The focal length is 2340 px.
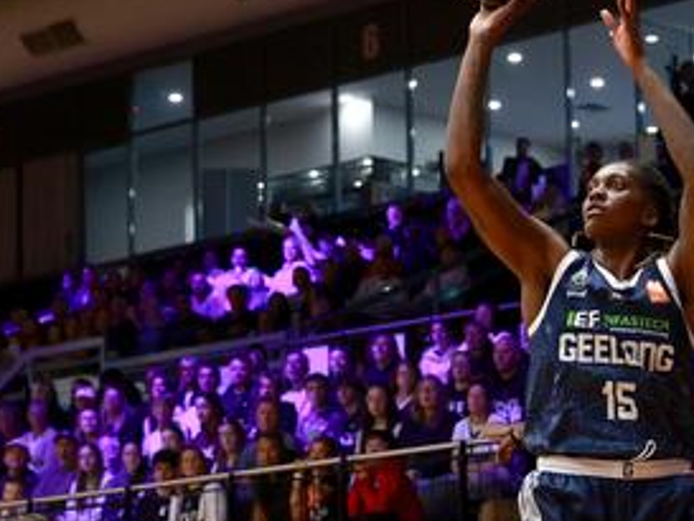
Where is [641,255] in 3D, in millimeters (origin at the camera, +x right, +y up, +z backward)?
(682, 12, -5394)

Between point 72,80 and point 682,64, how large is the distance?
31.0 feet

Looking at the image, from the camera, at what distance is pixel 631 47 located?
5.35 metres

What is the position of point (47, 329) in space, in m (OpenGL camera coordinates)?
(-2.91, -0.67, -22.99)

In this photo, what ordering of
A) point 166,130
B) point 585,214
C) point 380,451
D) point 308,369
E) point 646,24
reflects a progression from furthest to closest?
point 166,130
point 646,24
point 308,369
point 380,451
point 585,214

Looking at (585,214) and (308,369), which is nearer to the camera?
(585,214)

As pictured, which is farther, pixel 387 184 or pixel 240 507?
pixel 387 184

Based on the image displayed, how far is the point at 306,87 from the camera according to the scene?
25.6 meters

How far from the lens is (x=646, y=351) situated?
5220 mm

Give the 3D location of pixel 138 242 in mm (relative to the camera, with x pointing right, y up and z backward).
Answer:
(-2386, 202, -27076)

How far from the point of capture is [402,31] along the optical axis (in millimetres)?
24649

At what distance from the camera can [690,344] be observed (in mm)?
5292

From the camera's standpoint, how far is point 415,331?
17.7 meters

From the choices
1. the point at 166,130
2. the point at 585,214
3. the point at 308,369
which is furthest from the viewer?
the point at 166,130

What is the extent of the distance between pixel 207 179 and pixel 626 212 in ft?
69.6

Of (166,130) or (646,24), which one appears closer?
(646,24)

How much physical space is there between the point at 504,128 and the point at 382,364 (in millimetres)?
7315

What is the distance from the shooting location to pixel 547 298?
17.5 ft

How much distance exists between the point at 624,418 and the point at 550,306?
1.04 ft

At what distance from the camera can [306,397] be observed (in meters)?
16.1

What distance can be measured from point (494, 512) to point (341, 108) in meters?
12.3

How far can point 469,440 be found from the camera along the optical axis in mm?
13559

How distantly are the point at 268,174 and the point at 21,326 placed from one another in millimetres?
3630
